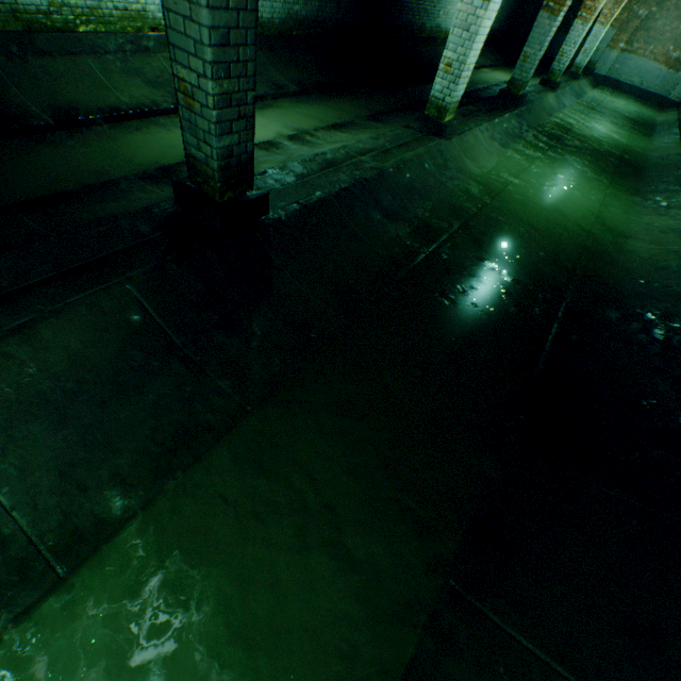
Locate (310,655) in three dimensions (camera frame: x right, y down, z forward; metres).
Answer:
(-0.16, 1.66, 1.79)

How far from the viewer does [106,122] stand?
16.6ft

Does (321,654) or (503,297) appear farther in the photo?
(503,297)

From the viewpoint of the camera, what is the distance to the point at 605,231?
588 cm

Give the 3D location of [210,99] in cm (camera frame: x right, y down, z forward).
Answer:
(-95, -175, 247)

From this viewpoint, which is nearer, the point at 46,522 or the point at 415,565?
the point at 46,522

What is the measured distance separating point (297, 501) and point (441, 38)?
18.0 m

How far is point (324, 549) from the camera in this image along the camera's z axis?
83.4 inches

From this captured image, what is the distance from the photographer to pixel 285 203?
3727mm

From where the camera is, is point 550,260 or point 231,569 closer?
point 231,569

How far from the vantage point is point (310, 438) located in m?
2.56

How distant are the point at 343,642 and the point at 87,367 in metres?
2.28

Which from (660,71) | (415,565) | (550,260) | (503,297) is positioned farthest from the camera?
(660,71)

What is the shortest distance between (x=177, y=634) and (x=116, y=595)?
1.26 feet

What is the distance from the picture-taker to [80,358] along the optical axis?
2264 millimetres

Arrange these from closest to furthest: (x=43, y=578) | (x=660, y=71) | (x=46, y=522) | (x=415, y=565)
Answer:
(x=43, y=578), (x=46, y=522), (x=415, y=565), (x=660, y=71)

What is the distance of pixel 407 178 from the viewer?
201 inches

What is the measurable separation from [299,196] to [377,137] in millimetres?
2644

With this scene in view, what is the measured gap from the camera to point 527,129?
9.01 metres

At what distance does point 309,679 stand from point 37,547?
155 cm

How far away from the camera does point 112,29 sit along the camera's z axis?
18.5 feet

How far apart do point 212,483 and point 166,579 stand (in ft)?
1.75

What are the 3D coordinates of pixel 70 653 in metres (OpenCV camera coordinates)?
(-1.29, 1.50, 1.63)
